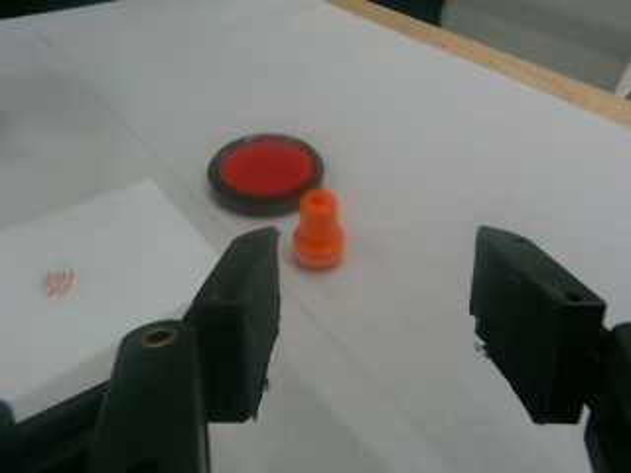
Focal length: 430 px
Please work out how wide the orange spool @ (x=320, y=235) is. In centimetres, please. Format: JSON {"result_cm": 2.2}
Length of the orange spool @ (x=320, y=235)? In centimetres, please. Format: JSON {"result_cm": 3.9}
